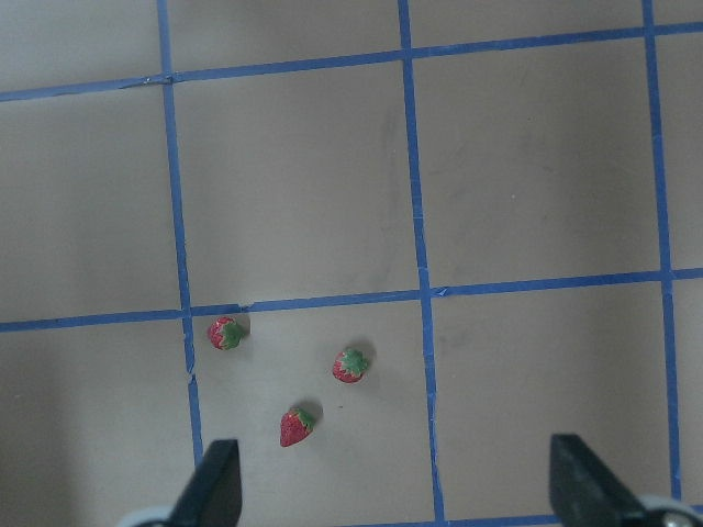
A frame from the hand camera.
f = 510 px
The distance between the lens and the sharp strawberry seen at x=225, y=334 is 496 millimetres.
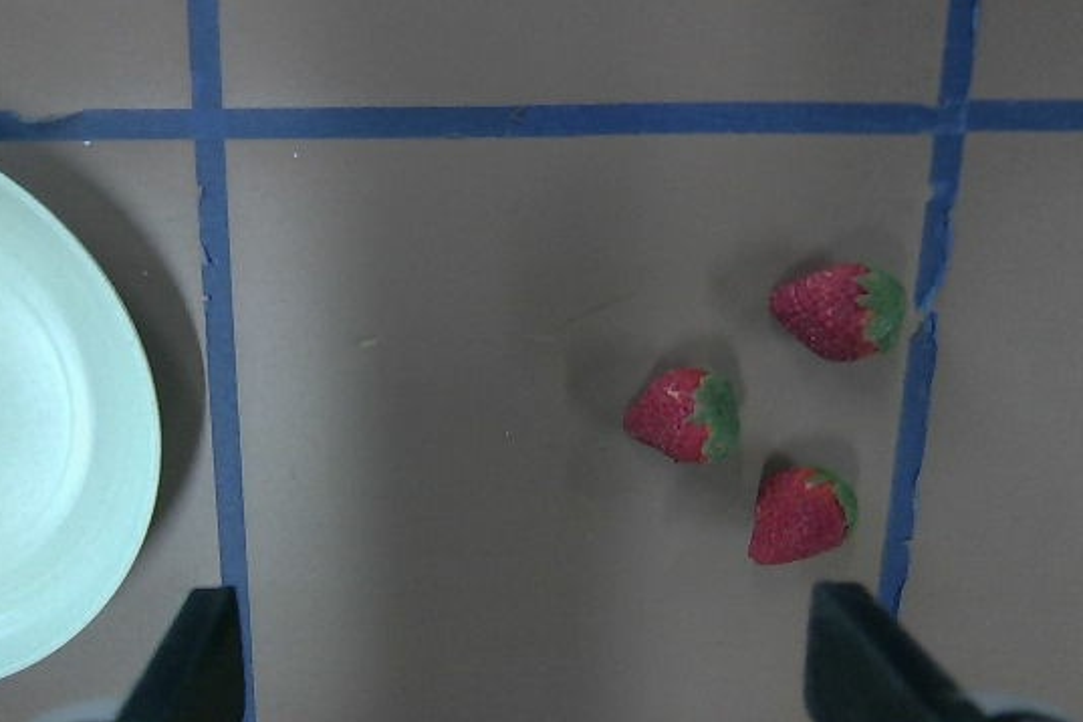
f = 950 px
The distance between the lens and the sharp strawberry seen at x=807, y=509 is 304 millimetres.
